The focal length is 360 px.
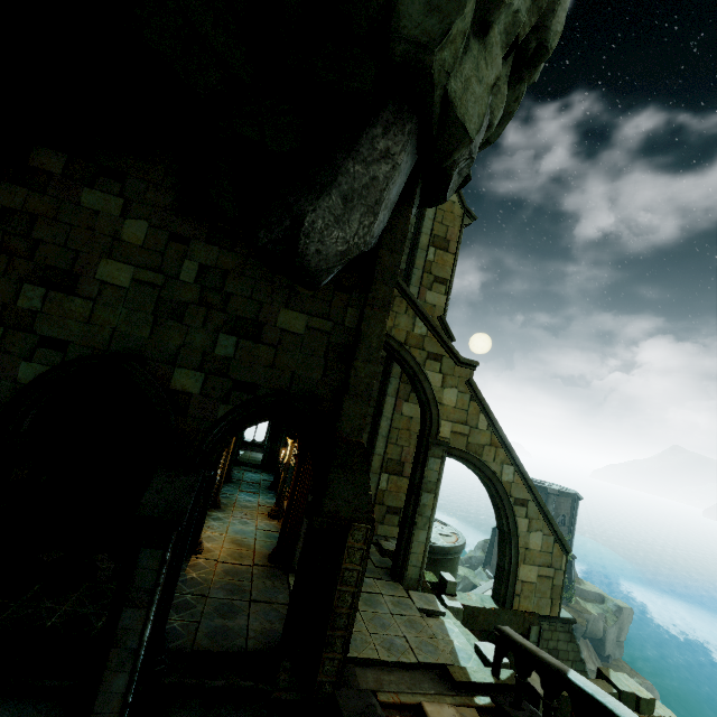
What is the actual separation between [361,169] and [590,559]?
101 metres

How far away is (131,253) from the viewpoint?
21.5 ft

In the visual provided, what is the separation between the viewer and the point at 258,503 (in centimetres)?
1599

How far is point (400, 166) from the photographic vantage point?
7.00m

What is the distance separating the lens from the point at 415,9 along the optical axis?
596cm

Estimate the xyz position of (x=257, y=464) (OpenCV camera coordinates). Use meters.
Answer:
(-6.50, 6.79, 23.00)

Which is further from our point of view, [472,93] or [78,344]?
[472,93]

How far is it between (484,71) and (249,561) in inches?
535

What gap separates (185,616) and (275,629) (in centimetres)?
192

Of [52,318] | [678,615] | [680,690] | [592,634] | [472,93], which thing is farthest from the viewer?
[678,615]

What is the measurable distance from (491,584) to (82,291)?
38.9 metres

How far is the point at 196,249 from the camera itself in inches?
269

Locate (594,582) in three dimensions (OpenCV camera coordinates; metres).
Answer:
(48.88, 46.33, 74.31)

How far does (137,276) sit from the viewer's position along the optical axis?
6.54 m

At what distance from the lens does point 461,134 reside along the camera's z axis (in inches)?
281

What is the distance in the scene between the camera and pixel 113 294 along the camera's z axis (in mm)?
6426

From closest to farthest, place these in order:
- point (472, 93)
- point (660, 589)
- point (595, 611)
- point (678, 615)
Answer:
1. point (472, 93)
2. point (595, 611)
3. point (678, 615)
4. point (660, 589)

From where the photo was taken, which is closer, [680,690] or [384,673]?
[384,673]

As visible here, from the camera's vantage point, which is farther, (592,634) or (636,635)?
(636,635)

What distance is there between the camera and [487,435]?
1241 cm

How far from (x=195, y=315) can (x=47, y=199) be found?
3.13 metres

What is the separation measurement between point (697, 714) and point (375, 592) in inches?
2486

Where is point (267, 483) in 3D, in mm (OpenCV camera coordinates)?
(-5010, 6854, 19672)
